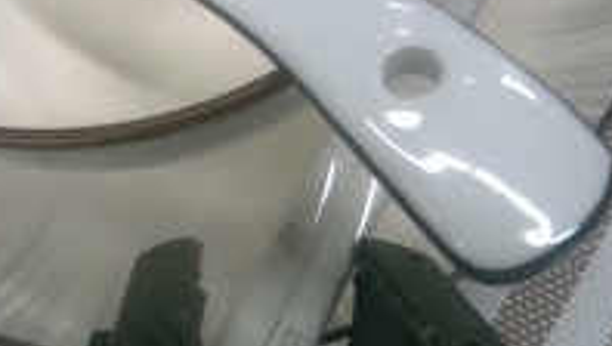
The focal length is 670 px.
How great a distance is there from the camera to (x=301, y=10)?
0.074m

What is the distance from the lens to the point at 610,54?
0.422ft

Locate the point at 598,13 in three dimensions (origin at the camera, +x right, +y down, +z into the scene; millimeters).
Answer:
(53, -29, 135)

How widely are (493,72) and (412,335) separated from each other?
0.097 ft

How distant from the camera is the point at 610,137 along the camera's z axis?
15.7 centimetres

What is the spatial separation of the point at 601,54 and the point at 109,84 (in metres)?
0.092

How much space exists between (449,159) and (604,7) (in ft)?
0.285

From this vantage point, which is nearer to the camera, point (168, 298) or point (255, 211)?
point (168, 298)

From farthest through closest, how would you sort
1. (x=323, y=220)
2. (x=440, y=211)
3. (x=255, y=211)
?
1. (x=255, y=211)
2. (x=323, y=220)
3. (x=440, y=211)

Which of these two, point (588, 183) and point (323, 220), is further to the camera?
point (323, 220)

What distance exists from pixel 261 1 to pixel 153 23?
7.0cm

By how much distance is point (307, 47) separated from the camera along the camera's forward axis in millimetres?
71

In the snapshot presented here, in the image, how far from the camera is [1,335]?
106 millimetres

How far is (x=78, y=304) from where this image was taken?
0.119 metres

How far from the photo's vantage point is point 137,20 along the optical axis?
0.140 meters

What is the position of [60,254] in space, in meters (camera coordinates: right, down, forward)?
(-0.049, 0.016, 0.129)

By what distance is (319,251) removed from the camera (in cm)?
9.2

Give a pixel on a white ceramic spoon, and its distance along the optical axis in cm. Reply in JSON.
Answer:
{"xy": [397, 109], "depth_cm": 6.5}
